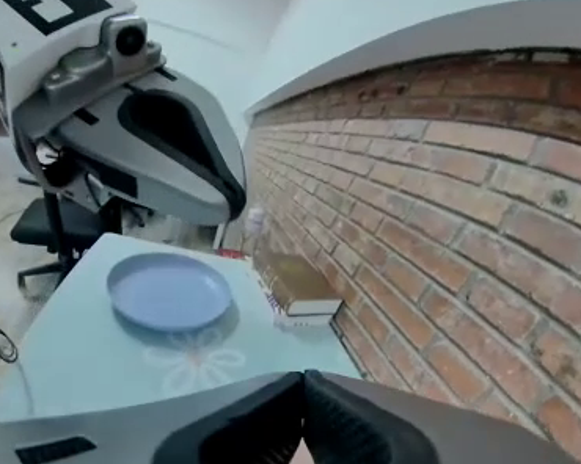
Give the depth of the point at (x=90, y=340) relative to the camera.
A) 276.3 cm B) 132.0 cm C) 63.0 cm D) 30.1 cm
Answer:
D) 30.1 cm
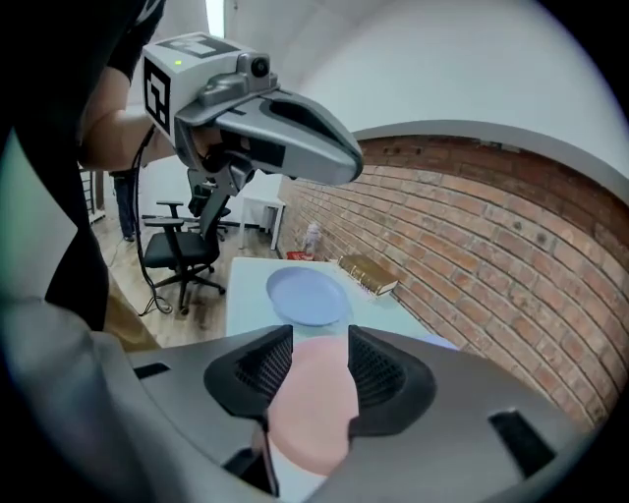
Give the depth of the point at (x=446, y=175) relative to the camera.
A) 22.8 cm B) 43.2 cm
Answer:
B) 43.2 cm
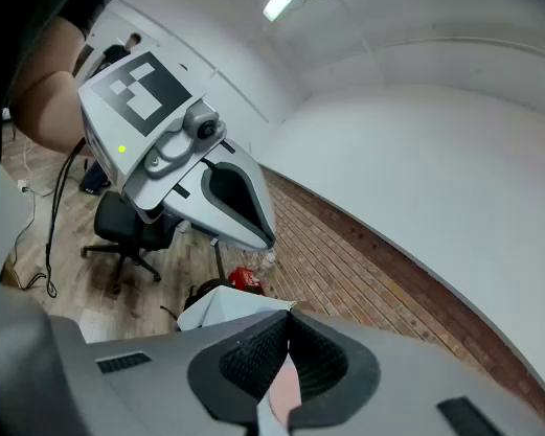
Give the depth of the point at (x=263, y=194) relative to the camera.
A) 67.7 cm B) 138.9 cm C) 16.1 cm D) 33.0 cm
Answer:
C) 16.1 cm
